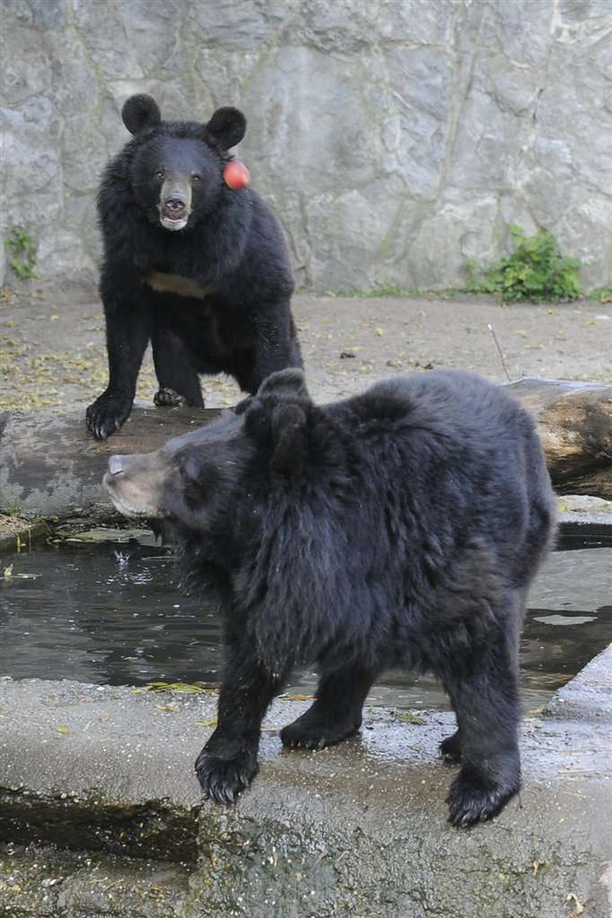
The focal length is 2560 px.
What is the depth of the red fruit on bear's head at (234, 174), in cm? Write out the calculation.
Edge pixels: (235, 159), (235, 189)
Real span ≈ 12.9 cm
Apparent span = 189 - 159 = 30 px
Depth = focal length · real span / apparent span = 2560 · 12.9 / 30 = 1100.8 cm
